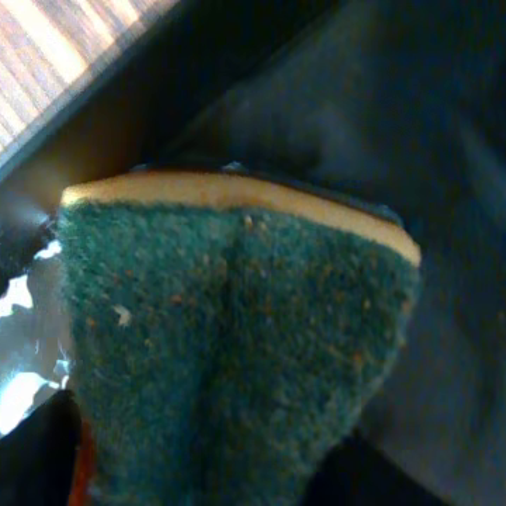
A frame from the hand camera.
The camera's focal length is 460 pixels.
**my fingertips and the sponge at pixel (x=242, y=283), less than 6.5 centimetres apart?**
yes

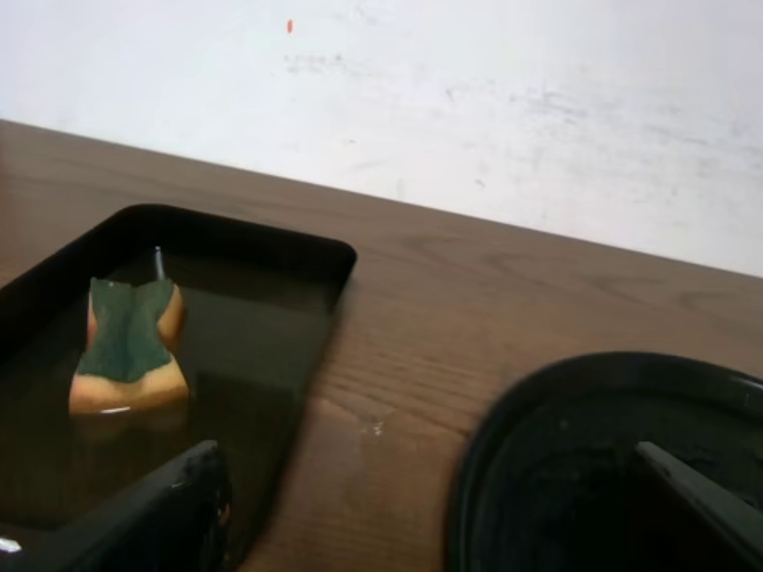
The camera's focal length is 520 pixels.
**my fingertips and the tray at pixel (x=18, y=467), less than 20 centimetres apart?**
no

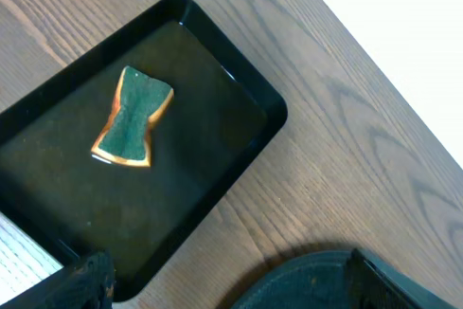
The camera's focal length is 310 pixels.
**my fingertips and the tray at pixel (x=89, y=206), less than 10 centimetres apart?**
no

